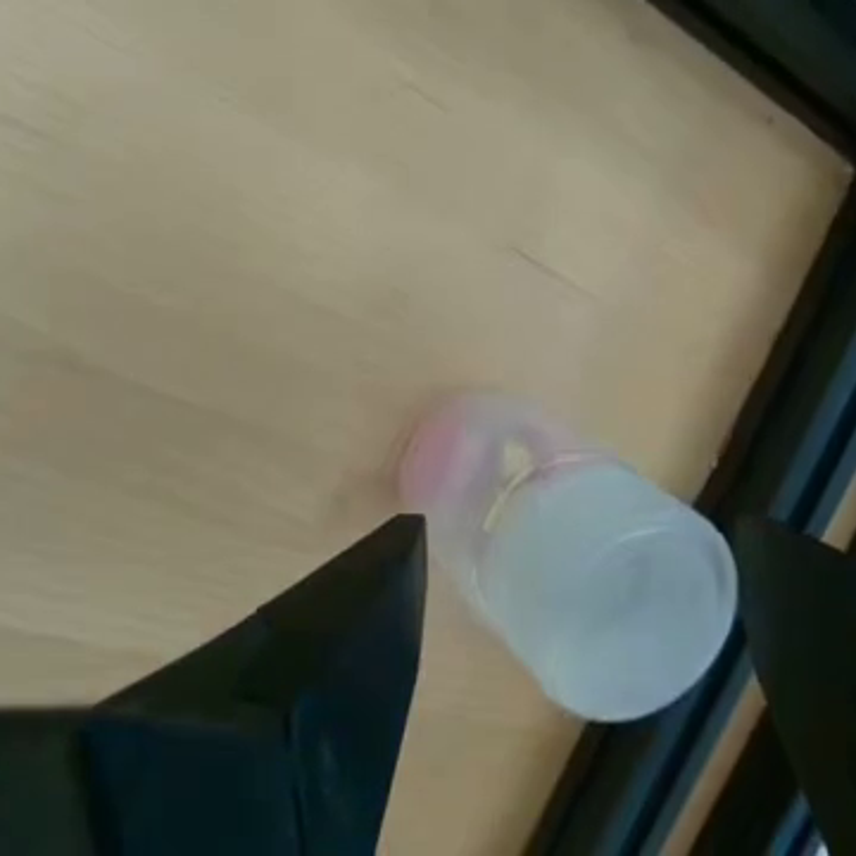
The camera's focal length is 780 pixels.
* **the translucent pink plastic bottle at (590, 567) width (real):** 3 cm
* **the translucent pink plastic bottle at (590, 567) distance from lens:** 10 cm
